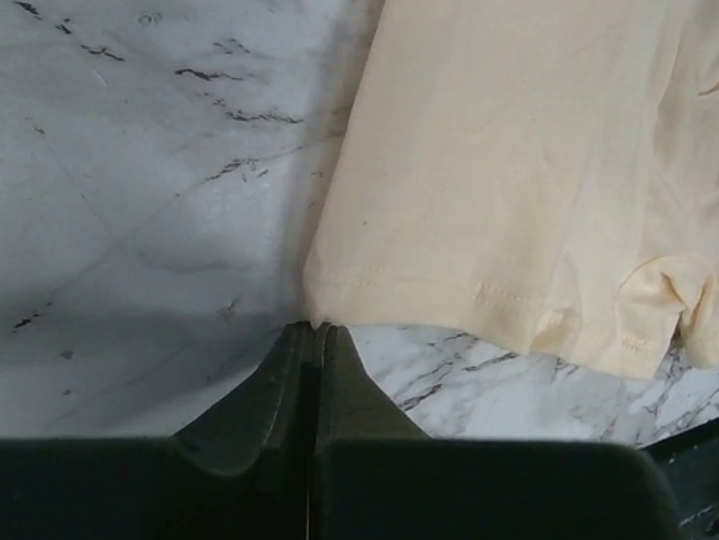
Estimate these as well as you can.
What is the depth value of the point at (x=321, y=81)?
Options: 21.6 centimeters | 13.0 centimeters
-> 13.0 centimeters
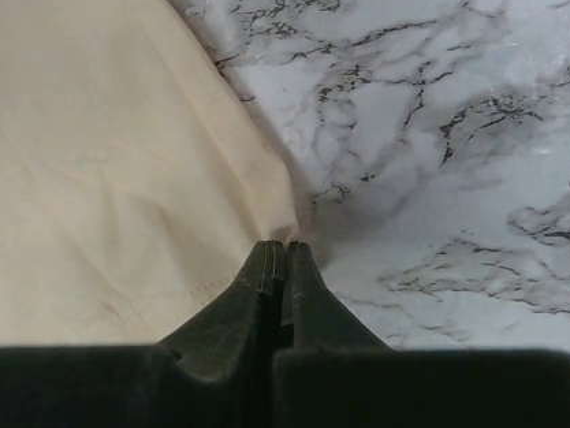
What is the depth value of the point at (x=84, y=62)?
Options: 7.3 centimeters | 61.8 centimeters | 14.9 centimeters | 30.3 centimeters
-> 14.9 centimeters
